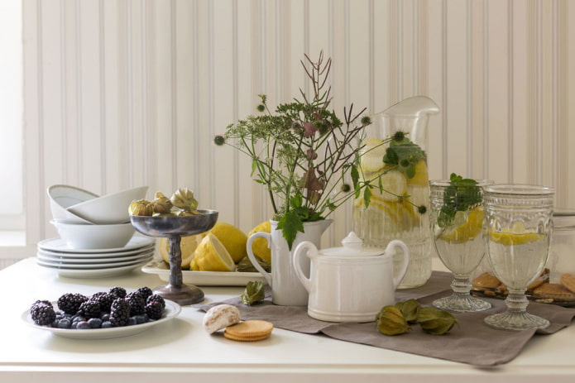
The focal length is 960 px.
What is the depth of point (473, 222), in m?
1.226
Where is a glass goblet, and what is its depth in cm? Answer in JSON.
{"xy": [517, 246], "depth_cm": 113.3}
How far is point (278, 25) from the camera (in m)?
1.883
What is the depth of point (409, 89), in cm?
187.9
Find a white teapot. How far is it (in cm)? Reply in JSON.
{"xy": [350, 279], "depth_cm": 118.3}
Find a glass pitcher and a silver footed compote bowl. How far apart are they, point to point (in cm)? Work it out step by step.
Glass pitcher: at (398, 185), depth ≈ 135.9 cm
Silver footed compote bowl: at (175, 250), depth ≈ 131.4 cm
Offset in the image plane ≈ 32.2 cm
Depth offset = 135.9 − 131.4 = 4.5 cm
Total distance = √(offset in the image plane² + depth offset²) = √(32.2² + 4.5²) = 32.5 cm
